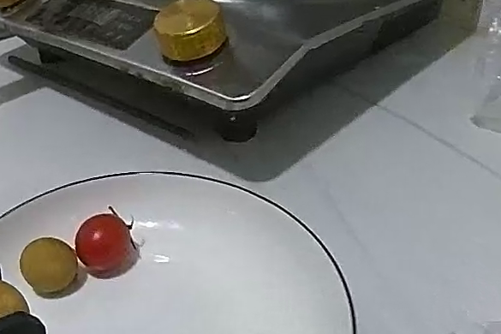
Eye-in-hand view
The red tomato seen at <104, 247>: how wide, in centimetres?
I'd put it at 2.6 cm.
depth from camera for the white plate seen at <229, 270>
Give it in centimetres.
Maybe 24.3 cm.
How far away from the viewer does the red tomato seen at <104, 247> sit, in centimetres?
22.8 cm or so.
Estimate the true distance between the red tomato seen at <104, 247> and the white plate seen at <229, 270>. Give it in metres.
Approximately 0.058 m.
